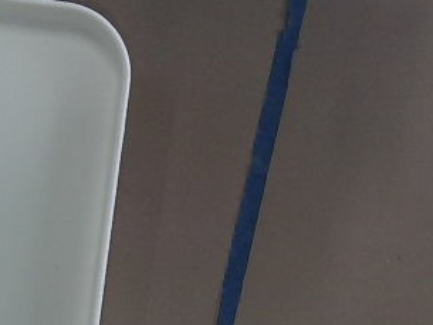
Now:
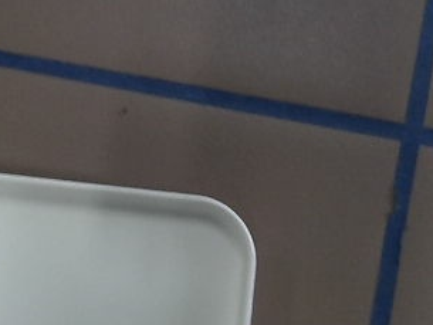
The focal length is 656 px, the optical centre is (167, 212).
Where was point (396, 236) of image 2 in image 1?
[286, 55]
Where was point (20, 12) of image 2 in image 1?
out of view
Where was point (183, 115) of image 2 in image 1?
out of view
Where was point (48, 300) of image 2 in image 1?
out of view
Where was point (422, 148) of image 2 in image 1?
out of view
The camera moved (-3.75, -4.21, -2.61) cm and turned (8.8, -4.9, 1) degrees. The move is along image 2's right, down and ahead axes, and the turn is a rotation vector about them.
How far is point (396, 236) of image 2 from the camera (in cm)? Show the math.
Match in image 1: (286, 55)
Lens distortion: small
With the camera's turn undone = (286, 55) rotated by (-8.8, 4.9, -1) degrees = (339, 154)
Parallax in y = 154 - 236 = -82 px
Pixels from centre = 154 - 212 = -58 px
Depth = (focal length × move down - pixels from centre × move ahead) / parallax = (656 × (-4.21) - (-58) × (-2.61)) / (-82) = (-2761.76 - 151.38) / (-82) = -2913.14 / (-82) = 35.5 cm
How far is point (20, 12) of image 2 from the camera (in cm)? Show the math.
Match in image 1: out of view, so can't triangulate
Depth by eye ≈ 38.6 cm
